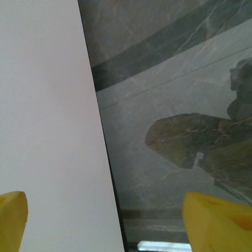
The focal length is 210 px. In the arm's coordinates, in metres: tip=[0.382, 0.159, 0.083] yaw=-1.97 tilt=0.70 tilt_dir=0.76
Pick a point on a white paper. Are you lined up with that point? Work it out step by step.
White paper: at (13, 105)
Where the gripper would land, going straight down: (159, 161)
Error right in the picture ≈ -0.143 m
Error up in the picture ≈ 0.032 m
Picture right, in the arm's axes = (cos(yaw), sin(yaw)) = (cos(-1.97), sin(-1.97)) = (-0.389, -0.921)
Picture up, in the arm's axes = (-sin(yaw), cos(yaw)) = (0.921, -0.389)
Move = error right × picture right + error up × picture up = -0.143 × (-0.389, -0.921) + 0.032 × (0.921, -0.389) = (0.085, 0.119) m
Target = tip + move = (0.382, 0.159) + (0.085, 0.119) = (0.467, 0.278) m
Length of the move = √(0.085² + 0.119²) = 0.146 m
Lined up (within 0.02 m)? 0.146 ≥ 0.02, so no
